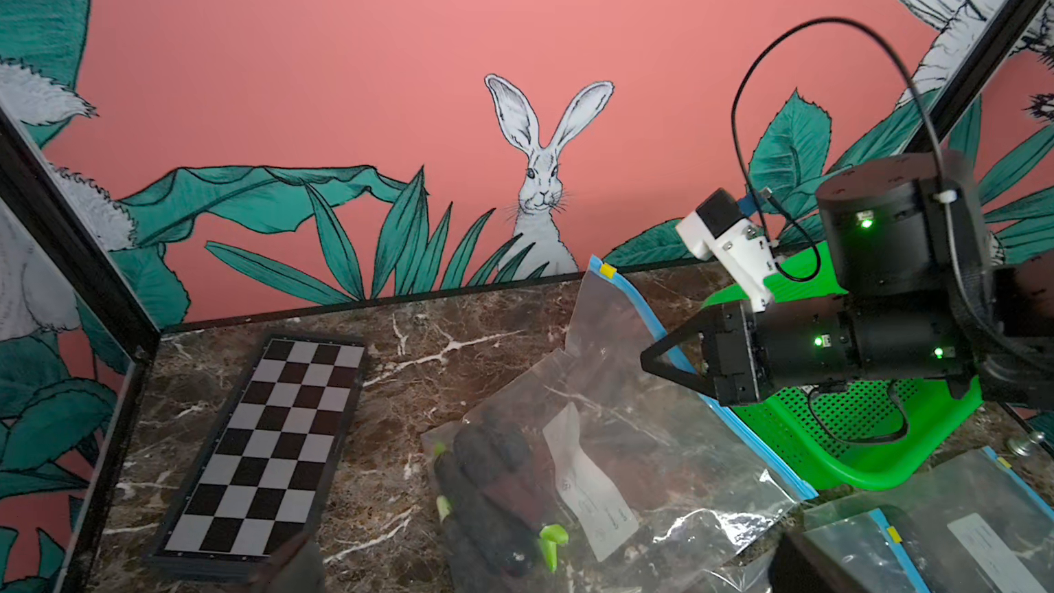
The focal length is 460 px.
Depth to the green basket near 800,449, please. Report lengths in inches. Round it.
19 in
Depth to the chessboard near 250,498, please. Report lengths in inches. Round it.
17 in
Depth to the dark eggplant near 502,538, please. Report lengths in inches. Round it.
18 in
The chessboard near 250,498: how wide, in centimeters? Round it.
14 cm
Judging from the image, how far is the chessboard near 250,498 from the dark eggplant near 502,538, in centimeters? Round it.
24 cm
